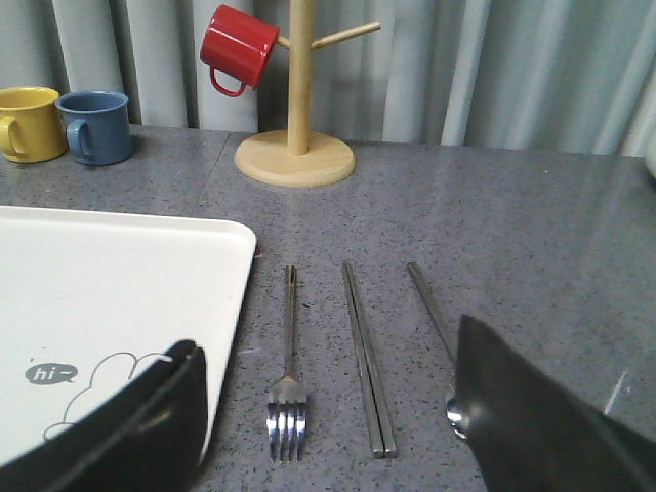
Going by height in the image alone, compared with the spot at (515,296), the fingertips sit lower.
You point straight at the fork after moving 3 centimetres left and 14 centimetres down.
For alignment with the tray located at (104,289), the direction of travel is left.
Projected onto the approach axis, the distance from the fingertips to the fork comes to 17 centimetres.
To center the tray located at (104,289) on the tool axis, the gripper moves 18 centimetres left and 11 centimetres down.
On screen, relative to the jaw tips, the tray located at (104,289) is higher.
